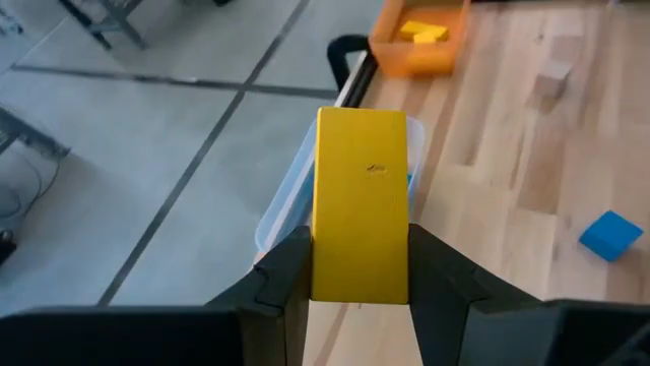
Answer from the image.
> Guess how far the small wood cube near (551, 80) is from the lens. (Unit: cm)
40.3cm.
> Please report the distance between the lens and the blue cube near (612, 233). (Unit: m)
Maybe 0.295m.
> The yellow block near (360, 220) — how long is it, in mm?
I'd say 56mm.
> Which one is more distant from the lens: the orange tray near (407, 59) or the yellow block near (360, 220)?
The farther one is the orange tray.
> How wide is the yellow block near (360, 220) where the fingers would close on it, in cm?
Something like 2.7cm.
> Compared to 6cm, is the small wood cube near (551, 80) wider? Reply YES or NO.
NO
